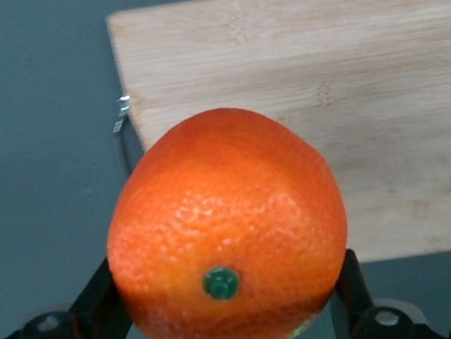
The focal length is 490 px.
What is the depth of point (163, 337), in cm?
13.0
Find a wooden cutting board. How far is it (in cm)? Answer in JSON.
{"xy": [417, 74], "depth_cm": 37.0}
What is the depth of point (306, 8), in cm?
35.3
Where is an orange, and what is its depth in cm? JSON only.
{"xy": [227, 236], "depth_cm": 11.9}
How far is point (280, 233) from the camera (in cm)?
12.1
